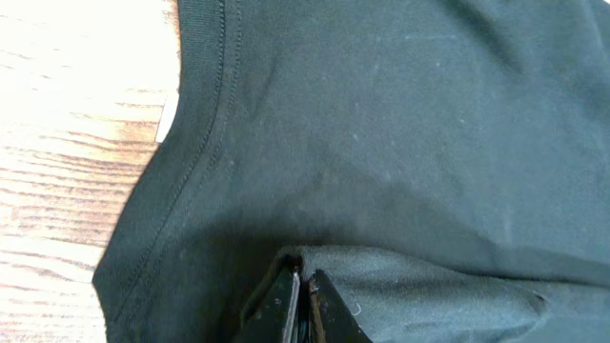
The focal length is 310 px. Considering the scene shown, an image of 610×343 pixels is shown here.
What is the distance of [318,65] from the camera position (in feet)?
0.59

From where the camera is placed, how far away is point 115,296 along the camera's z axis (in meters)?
0.15

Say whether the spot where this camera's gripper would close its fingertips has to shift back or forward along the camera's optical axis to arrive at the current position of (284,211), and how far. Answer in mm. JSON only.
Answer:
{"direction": "forward", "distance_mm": 78}

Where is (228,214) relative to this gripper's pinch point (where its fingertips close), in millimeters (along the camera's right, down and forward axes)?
(-40, -11, 69)

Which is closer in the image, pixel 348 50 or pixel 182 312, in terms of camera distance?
pixel 182 312

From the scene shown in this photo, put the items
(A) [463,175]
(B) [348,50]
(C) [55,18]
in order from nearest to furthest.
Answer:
(C) [55,18]
(B) [348,50]
(A) [463,175]

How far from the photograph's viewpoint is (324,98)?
180 mm

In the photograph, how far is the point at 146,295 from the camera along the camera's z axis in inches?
6.03

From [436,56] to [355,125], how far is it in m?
0.08

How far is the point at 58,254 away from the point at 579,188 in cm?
34.7

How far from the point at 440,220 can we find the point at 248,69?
15.3 cm

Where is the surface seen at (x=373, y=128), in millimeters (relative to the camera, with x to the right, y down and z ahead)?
(41, -27, 188)

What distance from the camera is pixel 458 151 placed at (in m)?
0.21

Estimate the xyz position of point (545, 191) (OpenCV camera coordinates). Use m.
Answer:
(0.181, 0.014, 0.232)

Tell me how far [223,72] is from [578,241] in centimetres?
28.8

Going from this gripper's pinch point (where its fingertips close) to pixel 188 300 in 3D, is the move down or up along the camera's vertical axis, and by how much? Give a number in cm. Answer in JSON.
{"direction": "down", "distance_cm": 3.2}

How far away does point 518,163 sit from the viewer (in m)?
0.23

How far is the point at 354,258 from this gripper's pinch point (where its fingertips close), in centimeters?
9.7

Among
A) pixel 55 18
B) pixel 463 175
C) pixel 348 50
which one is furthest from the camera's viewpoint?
pixel 463 175

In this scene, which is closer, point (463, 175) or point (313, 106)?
point (313, 106)

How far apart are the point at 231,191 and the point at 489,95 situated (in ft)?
0.61

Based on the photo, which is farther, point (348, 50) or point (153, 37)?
point (348, 50)

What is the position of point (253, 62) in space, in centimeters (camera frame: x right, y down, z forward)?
(-2.9, -6.0, 16.8)

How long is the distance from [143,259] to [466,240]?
19.9cm

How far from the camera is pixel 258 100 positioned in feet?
0.55

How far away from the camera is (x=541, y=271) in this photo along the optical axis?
0.23 m

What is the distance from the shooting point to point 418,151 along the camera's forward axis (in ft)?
0.65
